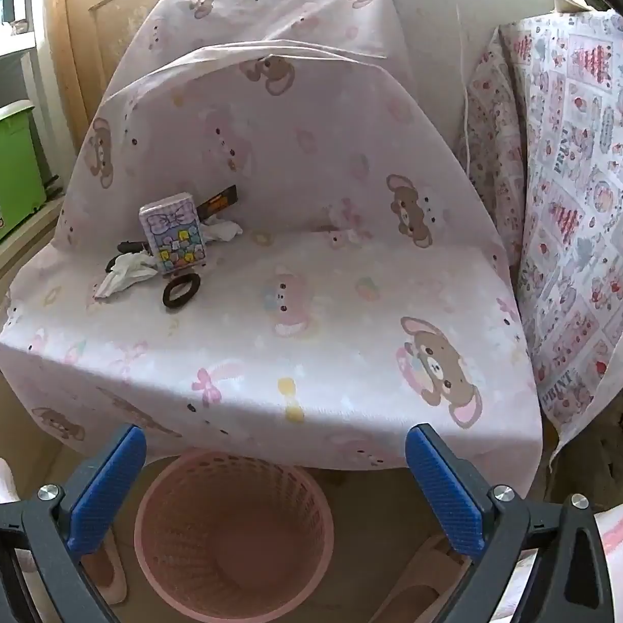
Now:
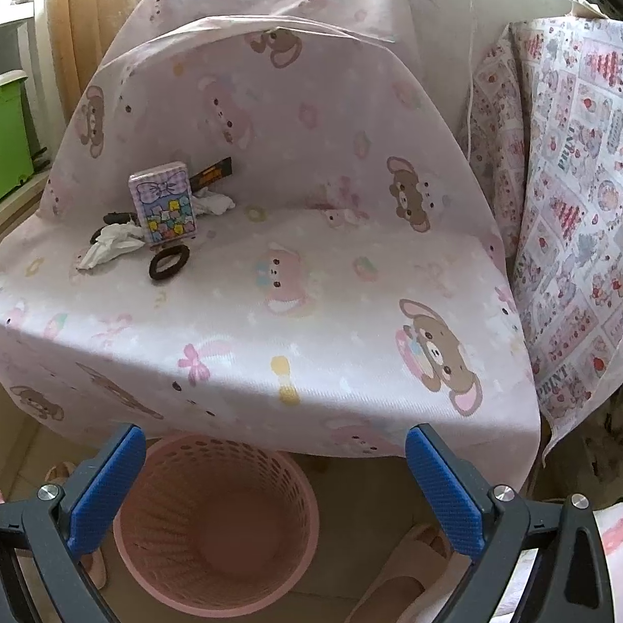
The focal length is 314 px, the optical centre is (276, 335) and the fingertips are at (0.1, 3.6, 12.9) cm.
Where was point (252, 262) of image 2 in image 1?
[260, 287]
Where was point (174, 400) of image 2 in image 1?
[190, 420]
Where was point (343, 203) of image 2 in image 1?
[346, 224]
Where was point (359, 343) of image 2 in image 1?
[361, 361]
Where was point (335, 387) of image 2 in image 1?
[337, 405]
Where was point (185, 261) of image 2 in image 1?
[196, 289]
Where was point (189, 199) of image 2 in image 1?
[197, 228]
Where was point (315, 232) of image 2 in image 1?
[319, 254]
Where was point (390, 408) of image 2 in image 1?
[390, 423]
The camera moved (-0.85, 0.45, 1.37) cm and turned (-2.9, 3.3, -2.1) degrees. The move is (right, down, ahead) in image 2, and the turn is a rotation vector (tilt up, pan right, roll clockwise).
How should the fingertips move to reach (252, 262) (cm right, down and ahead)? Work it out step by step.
In image 1: (260, 287)
Lens distortion: small
Corrected for the turn = (260, 287) rotated by (2.9, -3.3, 2.1) degrees = (244, 269)
Parallax in x = 244 − 252 = -8 px, too small to triangulate
Depth by eye ≈ 25.9 cm
Right of the camera ≈ -2.0 cm
Down from the camera ≈ -6.2 cm
Offset = (right, down, depth) − fingertips = (-2.0, -6.2, 25.9) − (0.1, 3.6, 12.9) = (-2.1, -9.8, 13.0) cm
Is that point where the fingertips would close? no
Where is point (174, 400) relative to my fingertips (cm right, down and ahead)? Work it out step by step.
In image 1: (190, 420)
Lens distortion: small
Corrected for the turn = (190, 420) rotated by (2.9, -3.3, 2.1) degrees = (169, 401)
Parallax in x = 169 − 174 = -5 px, too small to triangulate
Depth by eye ≈ 21.0 cm
Right of the camera ≈ -7.2 cm
Down from the camera ≈ 4.6 cm
Offset = (right, down, depth) − fingertips = (-7.2, 4.6, 21.0) − (0.1, 3.6, 12.9) = (-7.3, 1.0, 8.1) cm
Is that point where the fingertips would close? no
